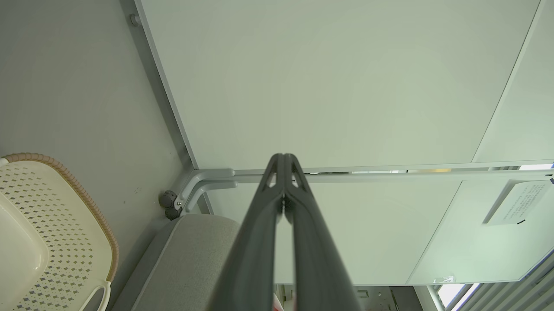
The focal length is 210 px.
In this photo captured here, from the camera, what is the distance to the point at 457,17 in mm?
561

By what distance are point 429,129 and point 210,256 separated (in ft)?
2.783

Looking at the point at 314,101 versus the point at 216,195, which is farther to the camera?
the point at 216,195

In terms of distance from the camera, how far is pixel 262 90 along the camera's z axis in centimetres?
71.8

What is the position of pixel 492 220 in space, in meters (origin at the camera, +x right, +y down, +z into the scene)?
(1.070, 0.364, 1.000)

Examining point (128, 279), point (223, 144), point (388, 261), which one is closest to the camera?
point (128, 279)

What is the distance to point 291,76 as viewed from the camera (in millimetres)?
684

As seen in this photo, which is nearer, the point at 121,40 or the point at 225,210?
the point at 121,40

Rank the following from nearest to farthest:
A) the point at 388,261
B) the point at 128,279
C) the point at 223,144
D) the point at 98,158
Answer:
1. the point at 98,158
2. the point at 128,279
3. the point at 223,144
4. the point at 388,261

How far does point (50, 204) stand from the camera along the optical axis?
1.155ft

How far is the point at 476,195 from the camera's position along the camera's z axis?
3.021 feet

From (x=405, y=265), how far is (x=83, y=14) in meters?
1.830

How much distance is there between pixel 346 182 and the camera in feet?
3.026

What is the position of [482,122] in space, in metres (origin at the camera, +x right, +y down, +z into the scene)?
(0.734, -0.090, 0.729)

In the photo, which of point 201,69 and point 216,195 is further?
point 216,195

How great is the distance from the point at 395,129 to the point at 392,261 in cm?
94.0

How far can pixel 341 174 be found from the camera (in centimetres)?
91.7

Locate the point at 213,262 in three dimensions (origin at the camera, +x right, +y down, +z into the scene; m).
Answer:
(-0.178, 0.320, 0.579)

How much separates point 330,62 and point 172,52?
50.0 cm

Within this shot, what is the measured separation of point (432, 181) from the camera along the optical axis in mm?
898

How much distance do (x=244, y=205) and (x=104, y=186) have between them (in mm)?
602

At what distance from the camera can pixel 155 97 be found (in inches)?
30.46

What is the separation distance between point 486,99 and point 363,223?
719 millimetres
